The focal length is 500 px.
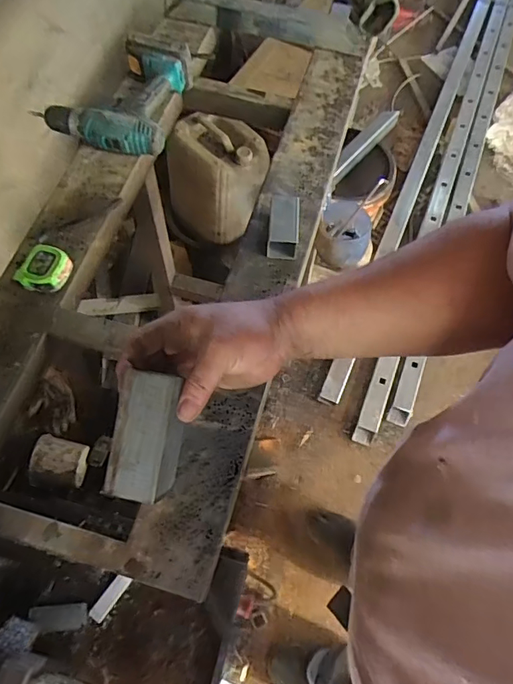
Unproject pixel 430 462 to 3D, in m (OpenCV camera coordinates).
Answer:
(0.123, 0.085, 0.350)

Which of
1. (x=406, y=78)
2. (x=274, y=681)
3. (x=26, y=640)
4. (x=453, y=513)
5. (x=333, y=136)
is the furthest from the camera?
(x=406, y=78)

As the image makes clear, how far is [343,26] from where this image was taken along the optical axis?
2.864ft

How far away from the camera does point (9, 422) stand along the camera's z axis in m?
0.601

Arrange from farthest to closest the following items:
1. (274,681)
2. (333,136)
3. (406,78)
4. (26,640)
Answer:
(406,78)
(274,681)
(333,136)
(26,640)

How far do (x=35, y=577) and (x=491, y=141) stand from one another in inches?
79.70

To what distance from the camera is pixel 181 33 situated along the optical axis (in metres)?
0.891

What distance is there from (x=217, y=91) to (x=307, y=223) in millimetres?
307

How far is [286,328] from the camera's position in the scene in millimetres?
427

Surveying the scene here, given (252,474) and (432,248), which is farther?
(252,474)

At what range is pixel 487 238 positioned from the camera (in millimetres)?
407

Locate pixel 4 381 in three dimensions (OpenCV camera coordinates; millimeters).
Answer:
(-309, 48, 608)

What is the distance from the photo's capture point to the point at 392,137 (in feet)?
6.132

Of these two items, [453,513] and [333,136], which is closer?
[453,513]

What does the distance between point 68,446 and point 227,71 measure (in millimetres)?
1323

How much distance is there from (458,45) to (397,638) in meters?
2.474

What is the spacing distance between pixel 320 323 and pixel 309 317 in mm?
11

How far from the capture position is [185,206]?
1.461 m

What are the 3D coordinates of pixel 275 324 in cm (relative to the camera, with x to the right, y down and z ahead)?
(1.6, -1.5, 42.2)

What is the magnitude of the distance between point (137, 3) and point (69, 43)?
328 millimetres

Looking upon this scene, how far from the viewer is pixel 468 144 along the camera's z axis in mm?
1875

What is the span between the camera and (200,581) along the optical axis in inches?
20.61

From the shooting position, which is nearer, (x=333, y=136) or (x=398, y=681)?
(x=398, y=681)
